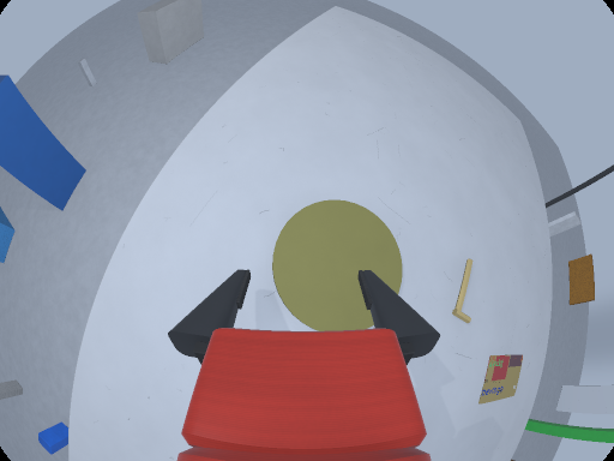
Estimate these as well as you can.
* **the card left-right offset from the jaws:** 21.3 cm right.
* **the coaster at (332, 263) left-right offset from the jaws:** 1.9 cm right.
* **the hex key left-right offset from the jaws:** 13.8 cm right.
